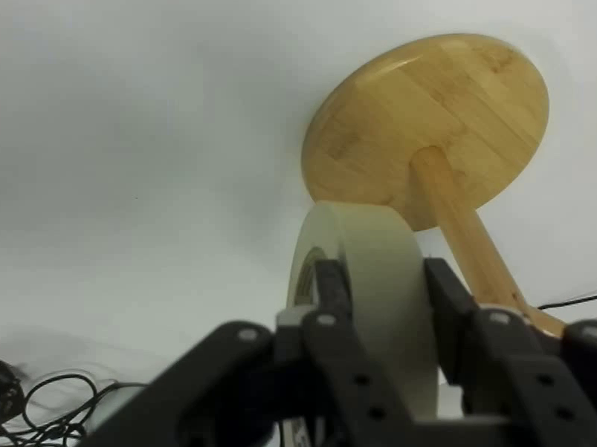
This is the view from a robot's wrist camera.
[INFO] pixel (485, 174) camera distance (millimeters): 375
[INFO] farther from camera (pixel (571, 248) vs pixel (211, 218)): pixel (571, 248)
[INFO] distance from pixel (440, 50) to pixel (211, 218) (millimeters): 191
